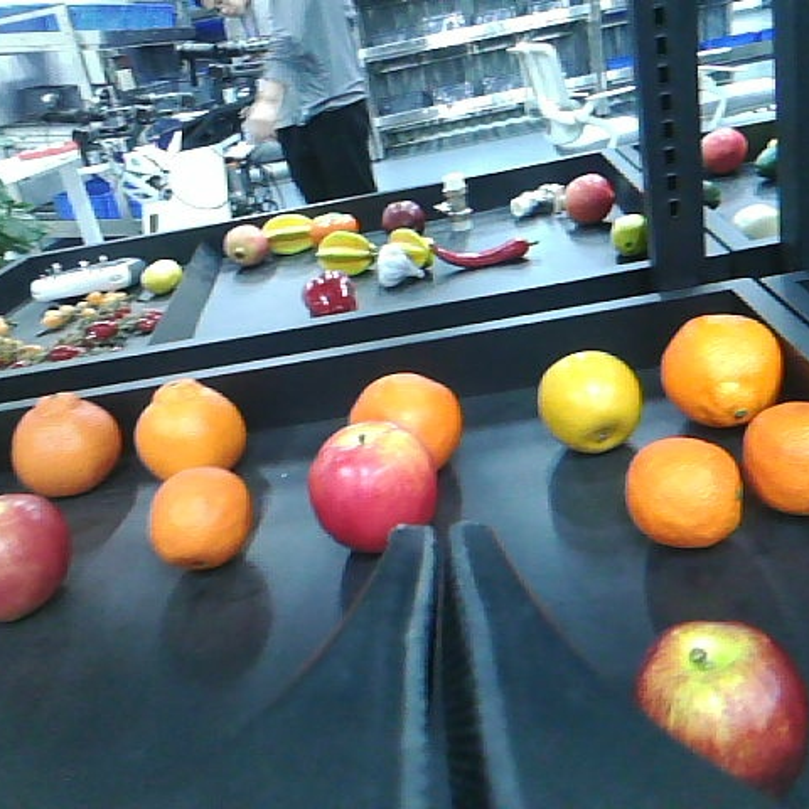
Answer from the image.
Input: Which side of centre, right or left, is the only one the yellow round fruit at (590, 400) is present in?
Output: right
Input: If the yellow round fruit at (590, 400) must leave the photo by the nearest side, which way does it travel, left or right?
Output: right
